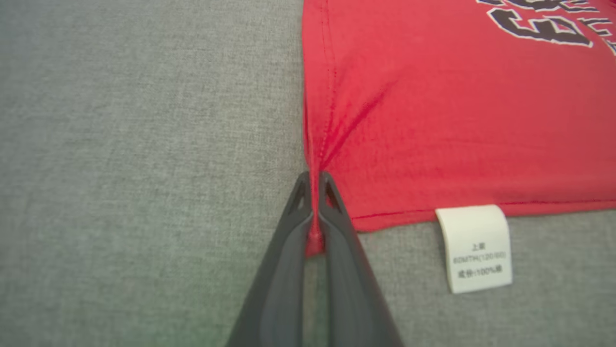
Could you check which is nearer to the camera, the spot at [87, 325] or the garment at [457, 120]?

the spot at [87, 325]

Which has the lower depth value, the spot at [344, 89] or the spot at [180, 164]?

the spot at [180, 164]

Which of the spot at [298, 32] and the spot at [336, 167] is at the greater distance from the camera?

the spot at [298, 32]

For this image, determine the depth of the spot at [530, 194]. No need to be exact. Say it as you would aloud.

ten centimetres

